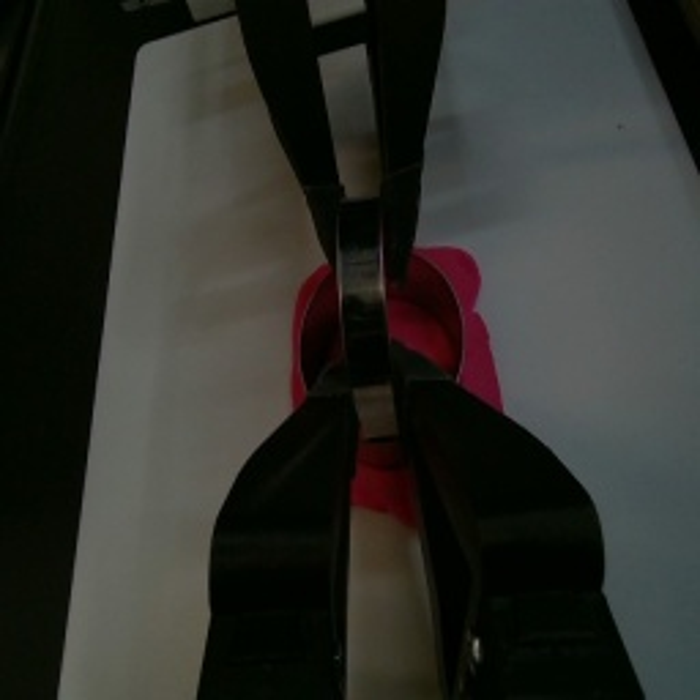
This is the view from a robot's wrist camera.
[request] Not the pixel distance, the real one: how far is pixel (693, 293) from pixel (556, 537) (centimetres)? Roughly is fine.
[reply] 18 cm.
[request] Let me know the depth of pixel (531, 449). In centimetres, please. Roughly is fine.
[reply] 9 cm.
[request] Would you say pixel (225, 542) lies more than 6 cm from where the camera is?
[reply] Yes.
